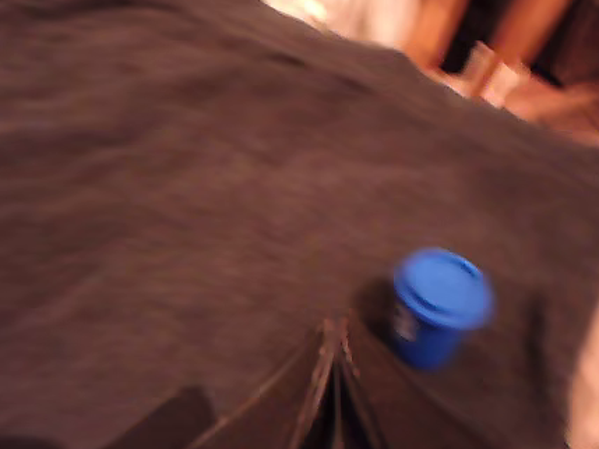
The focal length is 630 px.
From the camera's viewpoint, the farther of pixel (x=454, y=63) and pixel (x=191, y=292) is pixel (x=454, y=63).
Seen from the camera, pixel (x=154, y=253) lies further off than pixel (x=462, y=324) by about 53 mm.
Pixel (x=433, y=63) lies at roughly 638 mm from the camera.
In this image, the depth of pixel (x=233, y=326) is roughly 264 mm.
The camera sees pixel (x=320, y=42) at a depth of 470 mm.
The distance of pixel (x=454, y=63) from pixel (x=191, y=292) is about 487 mm.
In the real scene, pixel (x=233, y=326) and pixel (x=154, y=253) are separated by 55 mm, point to point.
